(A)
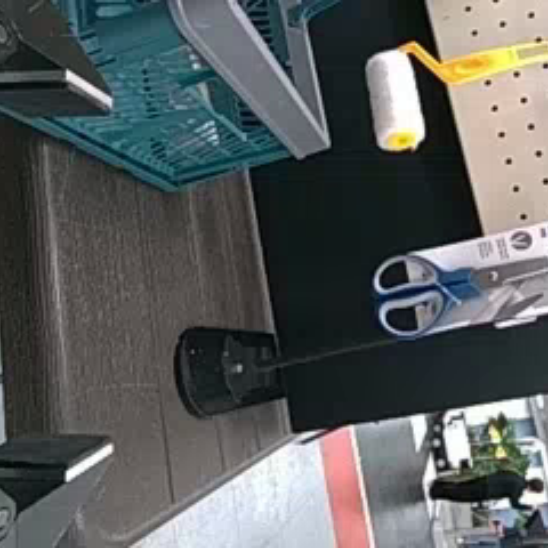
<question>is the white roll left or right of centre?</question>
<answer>right</answer>
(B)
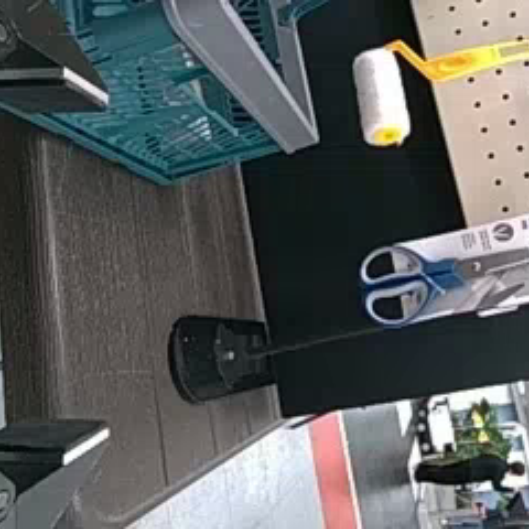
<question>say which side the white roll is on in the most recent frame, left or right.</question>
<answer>right</answer>
